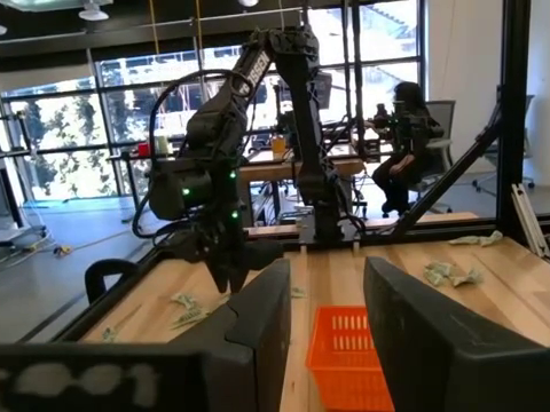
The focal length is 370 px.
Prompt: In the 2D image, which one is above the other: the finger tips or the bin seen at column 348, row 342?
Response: the finger tips

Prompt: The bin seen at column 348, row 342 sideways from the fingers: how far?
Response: right: 1.9 inches

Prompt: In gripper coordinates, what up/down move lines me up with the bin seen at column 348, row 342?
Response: down: 9.3 inches

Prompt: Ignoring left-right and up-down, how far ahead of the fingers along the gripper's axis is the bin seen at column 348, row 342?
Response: 10.1 inches

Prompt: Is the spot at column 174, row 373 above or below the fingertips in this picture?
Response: below

